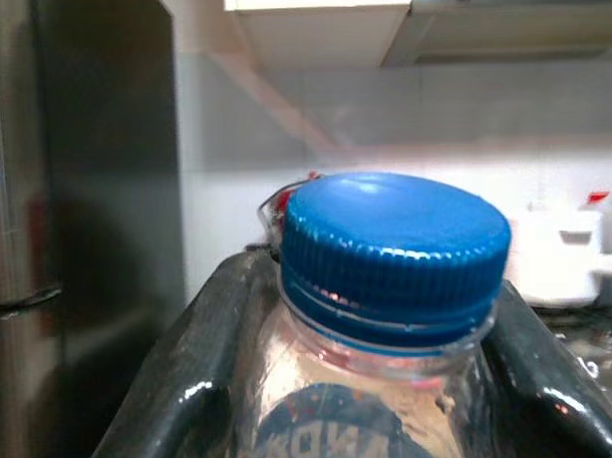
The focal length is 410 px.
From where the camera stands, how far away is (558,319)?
0.756 m

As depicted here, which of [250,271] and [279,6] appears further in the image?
[279,6]

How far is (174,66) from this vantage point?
81.6 centimetres

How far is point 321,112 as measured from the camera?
0.967 meters

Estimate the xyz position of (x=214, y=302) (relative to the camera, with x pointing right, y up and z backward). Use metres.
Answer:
(-0.016, -0.012, -0.069)

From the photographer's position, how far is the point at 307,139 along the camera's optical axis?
0.972m

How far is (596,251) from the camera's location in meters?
0.741

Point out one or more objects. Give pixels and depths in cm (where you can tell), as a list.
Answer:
- blue cap (394, 246): 5.7 cm
- water bottle (390, 286)

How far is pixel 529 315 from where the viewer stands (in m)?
0.068

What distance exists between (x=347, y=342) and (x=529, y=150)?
3.497 feet

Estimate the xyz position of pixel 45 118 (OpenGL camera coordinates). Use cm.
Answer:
(-26.0, 11.0, -40.7)

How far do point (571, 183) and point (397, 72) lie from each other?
0.499 meters

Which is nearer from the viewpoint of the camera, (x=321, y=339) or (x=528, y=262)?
(x=321, y=339)

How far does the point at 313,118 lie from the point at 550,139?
572mm

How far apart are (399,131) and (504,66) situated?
293 mm

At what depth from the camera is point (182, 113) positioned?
0.966m

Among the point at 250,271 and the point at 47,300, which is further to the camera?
the point at 47,300

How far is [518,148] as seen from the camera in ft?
3.159
